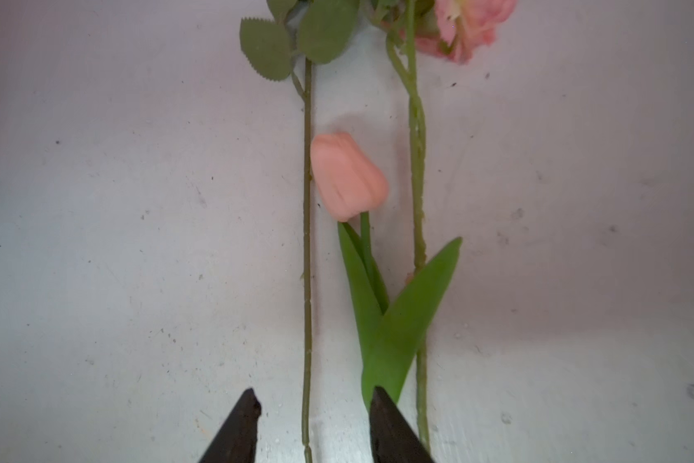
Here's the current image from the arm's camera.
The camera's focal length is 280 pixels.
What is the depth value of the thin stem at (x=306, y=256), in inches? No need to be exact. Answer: approx. 7 in
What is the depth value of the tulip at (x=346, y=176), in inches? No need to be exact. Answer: approx. 6 in
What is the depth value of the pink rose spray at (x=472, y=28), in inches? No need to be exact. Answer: approx. 6 in
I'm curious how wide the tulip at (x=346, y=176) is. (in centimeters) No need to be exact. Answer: approx. 3 cm
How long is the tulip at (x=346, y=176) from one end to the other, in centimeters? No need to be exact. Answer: approx. 4 cm
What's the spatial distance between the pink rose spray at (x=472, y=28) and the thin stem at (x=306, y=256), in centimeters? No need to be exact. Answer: approx. 14 cm
